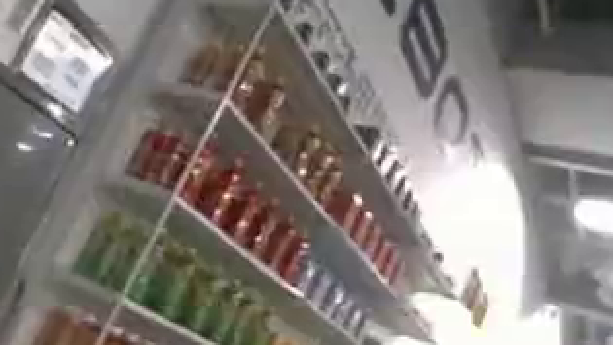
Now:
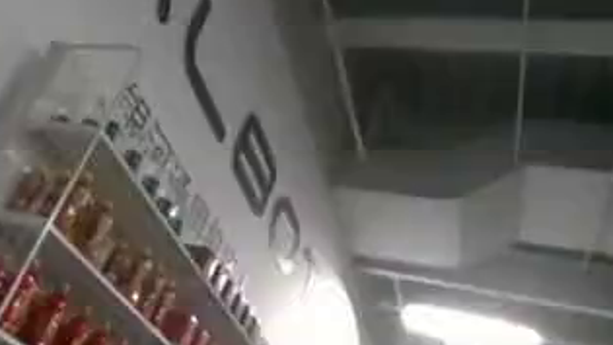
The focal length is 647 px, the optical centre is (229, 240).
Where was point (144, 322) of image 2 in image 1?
[311, 200]
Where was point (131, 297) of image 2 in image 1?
[298, 174]
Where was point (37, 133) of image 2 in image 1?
[208, 8]
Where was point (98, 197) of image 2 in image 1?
[270, 73]
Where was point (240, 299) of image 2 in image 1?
[404, 182]
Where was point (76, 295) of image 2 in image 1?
[249, 169]
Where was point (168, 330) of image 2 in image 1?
[332, 209]
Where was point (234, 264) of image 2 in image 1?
[398, 146]
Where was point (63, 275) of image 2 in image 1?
[236, 150]
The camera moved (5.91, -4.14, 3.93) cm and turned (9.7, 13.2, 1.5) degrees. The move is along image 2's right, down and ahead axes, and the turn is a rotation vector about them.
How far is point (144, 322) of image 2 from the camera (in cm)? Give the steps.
Match in image 1: (311, 200)
Lens distortion: small
Corrected for the turn = (311, 200) rotated by (-9.7, -13.2, -1.5) degrees = (161, 310)
Disparity in x = 161 - 144 = 17 px
Pixels from centre = 161 - 229 = -68 px
Depth = (focal length * move right - pixels from centre * move ahead) / disparity = (647 * 5.91 - (-68) * 3.93) / 17 = (3823.77 - (-267.24)) / 17 = 4091.01 / 17 = 240.6 cm
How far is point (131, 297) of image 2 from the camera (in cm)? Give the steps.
Match in image 1: (298, 174)
Lens distortion: small
Corrected for the turn = (298, 174) rotated by (-9.7, -13.2, -1.5) degrees = (148, 284)
Disparity in x = 148 - 131 = 17 px
Pixels from centre = 148 - 229 = -81 px
Depth = (focal length * move right - pixels from centre * move ahead) / disparity = (647 * 5.91 - (-81) * 3.93) / 17 = (3823.77 - (-318.33)) / 17 = 4142.1 / 17 = 243.7 cm
